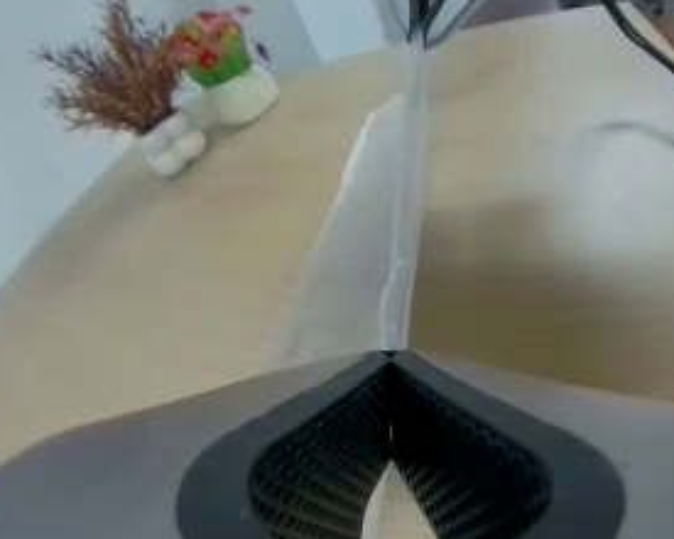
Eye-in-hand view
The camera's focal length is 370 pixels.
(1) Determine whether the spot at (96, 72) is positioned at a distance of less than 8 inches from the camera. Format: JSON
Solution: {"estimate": false}
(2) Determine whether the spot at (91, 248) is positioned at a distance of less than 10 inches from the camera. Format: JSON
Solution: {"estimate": false}
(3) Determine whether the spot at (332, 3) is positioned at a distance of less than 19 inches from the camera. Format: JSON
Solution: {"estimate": false}
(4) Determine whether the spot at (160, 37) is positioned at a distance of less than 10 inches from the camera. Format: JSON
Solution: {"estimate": false}
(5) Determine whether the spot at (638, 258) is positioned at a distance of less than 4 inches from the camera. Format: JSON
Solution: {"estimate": false}
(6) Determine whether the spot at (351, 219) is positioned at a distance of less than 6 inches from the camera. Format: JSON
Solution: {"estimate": false}
